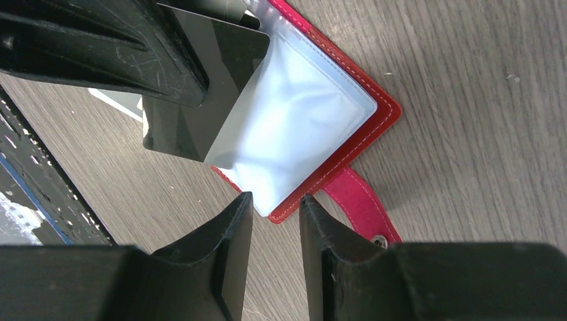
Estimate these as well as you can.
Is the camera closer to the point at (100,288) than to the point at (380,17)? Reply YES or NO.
YES
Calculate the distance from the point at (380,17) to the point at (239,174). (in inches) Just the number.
4.2
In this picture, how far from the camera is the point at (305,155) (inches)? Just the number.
5.8
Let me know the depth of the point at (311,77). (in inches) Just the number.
5.2
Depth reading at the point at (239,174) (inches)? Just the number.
6.8
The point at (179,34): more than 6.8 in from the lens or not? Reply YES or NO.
NO
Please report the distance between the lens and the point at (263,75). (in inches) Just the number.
5.5
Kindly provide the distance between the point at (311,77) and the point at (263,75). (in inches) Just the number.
0.9
